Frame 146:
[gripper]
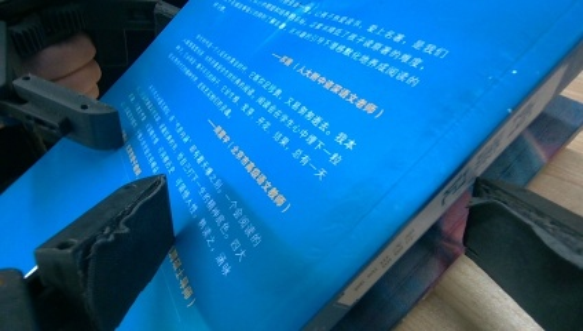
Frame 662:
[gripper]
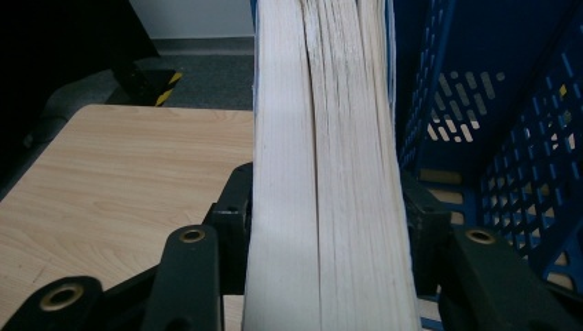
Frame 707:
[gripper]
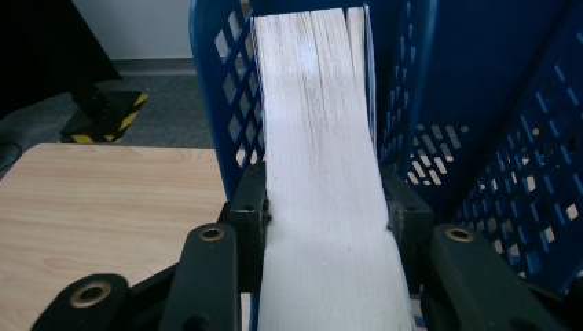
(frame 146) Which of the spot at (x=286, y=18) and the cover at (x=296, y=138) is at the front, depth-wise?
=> cover at (x=296, y=138)
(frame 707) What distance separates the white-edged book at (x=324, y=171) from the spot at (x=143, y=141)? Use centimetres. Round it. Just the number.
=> 143
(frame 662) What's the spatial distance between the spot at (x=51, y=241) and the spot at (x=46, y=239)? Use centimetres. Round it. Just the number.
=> 1
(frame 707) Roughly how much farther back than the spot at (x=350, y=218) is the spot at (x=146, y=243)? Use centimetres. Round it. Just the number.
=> 28
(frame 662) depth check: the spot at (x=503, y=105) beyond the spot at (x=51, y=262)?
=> no
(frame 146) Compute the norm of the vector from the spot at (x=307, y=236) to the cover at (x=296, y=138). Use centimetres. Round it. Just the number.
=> 3
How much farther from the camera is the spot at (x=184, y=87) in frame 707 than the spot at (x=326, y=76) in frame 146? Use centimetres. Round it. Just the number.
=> 143
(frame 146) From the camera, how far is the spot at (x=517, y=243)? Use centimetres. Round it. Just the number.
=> 6
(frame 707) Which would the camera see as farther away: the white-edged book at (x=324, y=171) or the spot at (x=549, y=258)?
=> spot at (x=549, y=258)
